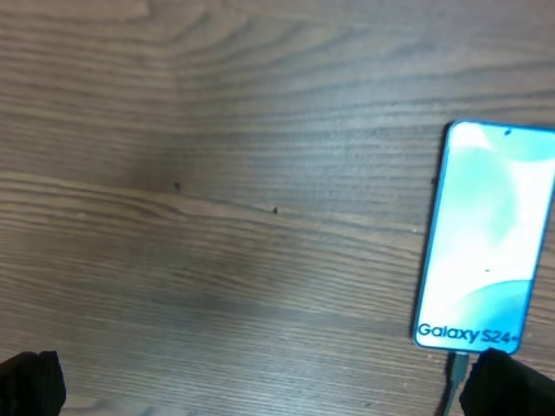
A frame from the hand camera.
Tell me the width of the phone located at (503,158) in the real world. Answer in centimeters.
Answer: roughly 7.5 cm
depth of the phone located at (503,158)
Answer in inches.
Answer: roughly 10.5 in
